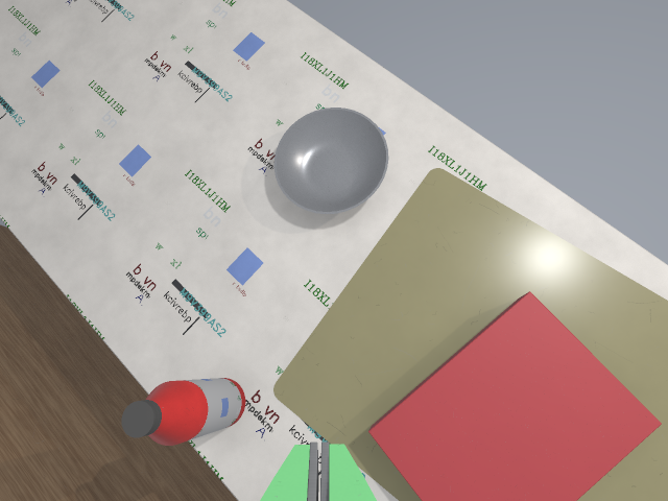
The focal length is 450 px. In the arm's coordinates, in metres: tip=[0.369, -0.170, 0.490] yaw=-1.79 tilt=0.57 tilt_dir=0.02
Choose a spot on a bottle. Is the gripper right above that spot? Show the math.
Bottle: at (185, 410)
Where the gripper would land: (382, 390)
Error right in the picture ≈ -0.179 m
Error up in the picture ≈ -0.008 m
Picture right, in the arm's axes = (cos(yaw), sin(yaw)) = (cos(-1.79), sin(-1.79)) = (-0.217, -0.976)
Picture up, in the arm's axes = (-sin(yaw), cos(yaw)) = (0.976, -0.217)
Move = error right · picture right + error up · picture up = -0.179 · (-0.217, -0.976) + (-0.008) · (0.976, -0.217) = (0.031, 0.176) m
Goal = tip + move = (0.369, -0.170) + (0.031, 0.176) = (0.400, 0.006) m
Length of the move = √(0.031² + 0.176²) = 0.179 m
Lined up (within 0.02 m)? 0.179 ≥ 0.02, so no
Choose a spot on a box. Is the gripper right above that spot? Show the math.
Box: at (514, 416)
Where the gripper would land: (382, 390)
Error right in the picture ≈ 0.137 m
Error up in the picture ≈ -0.025 m
Picture right, in the arm's axes = (cos(yaw), sin(yaw)) = (cos(-1.79), sin(-1.79)) = (-0.217, -0.976)
Picture up, in the arm's axes = (-sin(yaw), cos(yaw)) = (0.976, -0.217)
Move = error right · picture right + error up · picture up = 0.137 · (-0.217, -0.976) + (-0.025) · (0.976, -0.217) = (-0.054, -0.128) m
Goal = tip + move = (0.369, -0.170) + (-0.054, -0.128) = (0.315, -0.298) m
Length of the move = √((-0.054)² + (-0.128)²) = 0.139 m
Lined up (within 0.02 m)? 0.139 ≥ 0.02, so no
